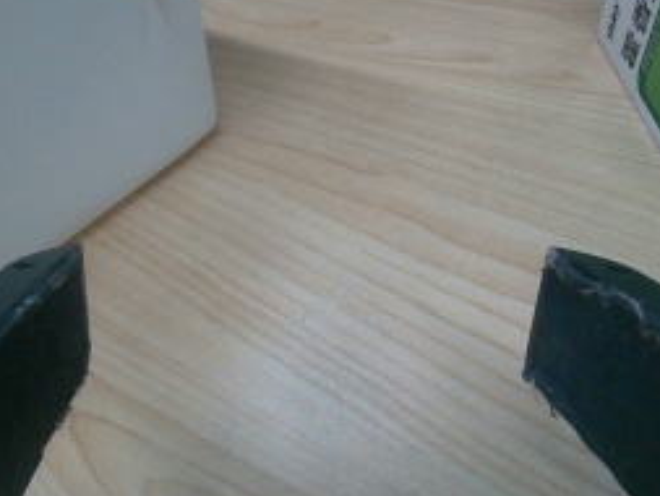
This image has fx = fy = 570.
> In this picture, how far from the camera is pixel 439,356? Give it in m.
0.155 m
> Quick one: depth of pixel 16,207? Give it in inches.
6.3 in
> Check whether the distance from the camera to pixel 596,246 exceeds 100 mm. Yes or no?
Yes
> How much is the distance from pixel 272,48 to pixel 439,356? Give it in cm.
19.1 cm
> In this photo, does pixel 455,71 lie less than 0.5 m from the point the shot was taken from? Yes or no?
Yes
